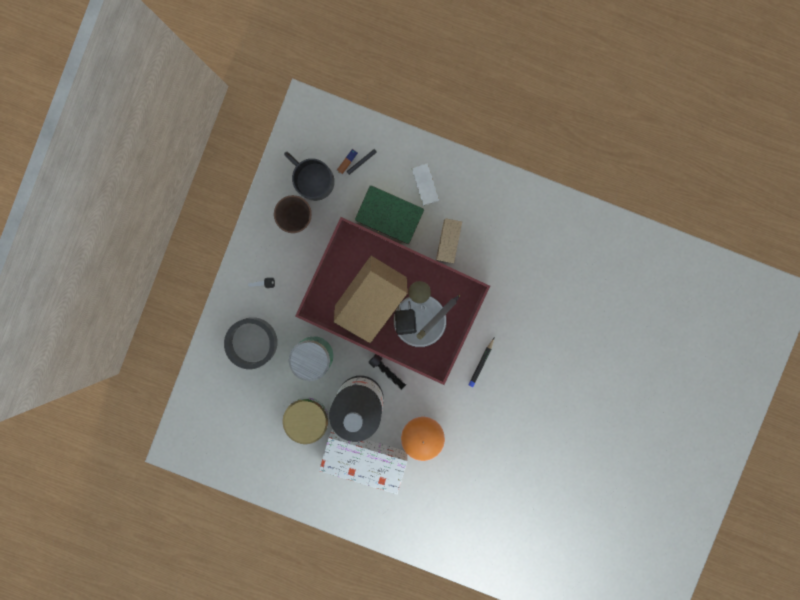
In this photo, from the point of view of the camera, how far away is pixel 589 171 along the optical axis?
9.354 ft

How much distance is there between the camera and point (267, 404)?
209.6cm

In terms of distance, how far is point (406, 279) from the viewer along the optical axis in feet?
6.666

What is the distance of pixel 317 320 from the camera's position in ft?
6.846

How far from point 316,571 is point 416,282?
1.172 meters

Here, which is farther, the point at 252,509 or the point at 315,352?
the point at 252,509

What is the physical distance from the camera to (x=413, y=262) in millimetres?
2082

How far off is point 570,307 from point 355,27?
1124 millimetres

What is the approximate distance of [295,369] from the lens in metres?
1.983

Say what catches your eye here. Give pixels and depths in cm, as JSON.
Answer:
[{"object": "mug", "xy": [311, 178], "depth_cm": 207.6}, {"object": "can", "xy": [311, 358], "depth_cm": 198.2}]

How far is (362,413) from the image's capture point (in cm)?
181.4

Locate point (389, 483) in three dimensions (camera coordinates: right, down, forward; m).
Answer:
(-0.019, 0.332, 2.000)

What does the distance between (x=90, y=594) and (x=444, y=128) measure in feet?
5.002

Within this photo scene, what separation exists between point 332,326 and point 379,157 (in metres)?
0.330

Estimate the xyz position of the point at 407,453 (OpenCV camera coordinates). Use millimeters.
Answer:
(14, 284, 2046)

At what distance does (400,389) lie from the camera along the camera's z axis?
81.90 inches
